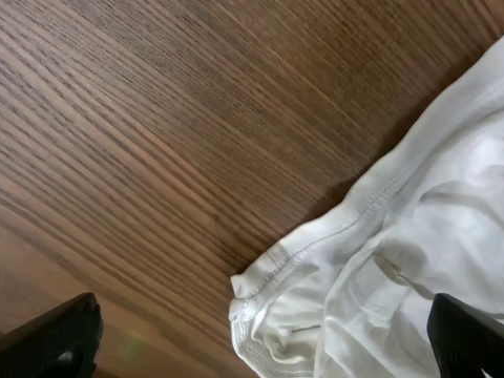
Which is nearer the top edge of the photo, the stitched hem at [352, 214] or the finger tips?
The stitched hem at [352, 214].
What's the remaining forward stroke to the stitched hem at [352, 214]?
Around 0.072 m.
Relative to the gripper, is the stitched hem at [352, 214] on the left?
No.
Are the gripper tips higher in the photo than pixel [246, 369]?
Yes.
